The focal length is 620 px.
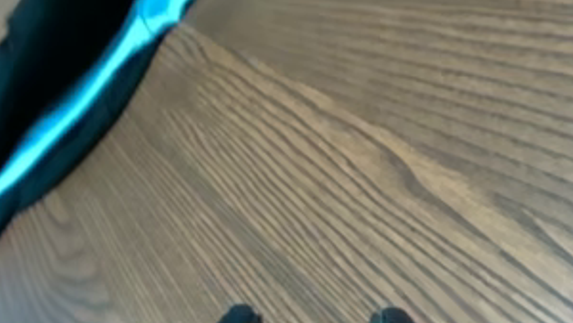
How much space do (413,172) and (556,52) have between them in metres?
0.07

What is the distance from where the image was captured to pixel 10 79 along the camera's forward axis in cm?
52.7

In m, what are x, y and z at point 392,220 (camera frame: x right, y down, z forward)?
(0.043, 0.023, 0.251)

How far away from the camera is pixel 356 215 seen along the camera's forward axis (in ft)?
0.87

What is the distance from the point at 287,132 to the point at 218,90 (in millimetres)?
78

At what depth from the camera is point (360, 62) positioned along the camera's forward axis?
29.8 centimetres

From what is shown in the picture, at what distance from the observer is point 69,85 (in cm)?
50.8

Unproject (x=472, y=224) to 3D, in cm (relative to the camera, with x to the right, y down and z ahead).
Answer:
(6.8, 2.3, 22.5)

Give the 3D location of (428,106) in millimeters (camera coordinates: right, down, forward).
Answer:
(60, -24, 259)

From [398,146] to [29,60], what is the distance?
14.42 inches

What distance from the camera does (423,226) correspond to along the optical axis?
239 mm

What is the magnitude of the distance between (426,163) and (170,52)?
0.25 m

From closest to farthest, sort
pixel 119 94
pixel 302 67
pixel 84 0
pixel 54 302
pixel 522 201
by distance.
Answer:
1. pixel 522 201
2. pixel 302 67
3. pixel 54 302
4. pixel 119 94
5. pixel 84 0

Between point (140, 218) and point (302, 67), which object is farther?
point (140, 218)

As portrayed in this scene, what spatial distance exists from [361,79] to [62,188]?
0.28 metres

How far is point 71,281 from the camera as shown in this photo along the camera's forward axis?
0.41m

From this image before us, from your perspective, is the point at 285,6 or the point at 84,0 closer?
the point at 285,6

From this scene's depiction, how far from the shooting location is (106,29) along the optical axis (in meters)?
0.49

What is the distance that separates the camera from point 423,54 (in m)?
0.27

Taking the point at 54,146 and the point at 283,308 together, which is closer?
the point at 283,308

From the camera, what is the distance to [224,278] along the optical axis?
31.1cm

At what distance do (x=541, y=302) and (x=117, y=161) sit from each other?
0.31 m

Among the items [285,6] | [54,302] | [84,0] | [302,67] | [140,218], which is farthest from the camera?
[84,0]
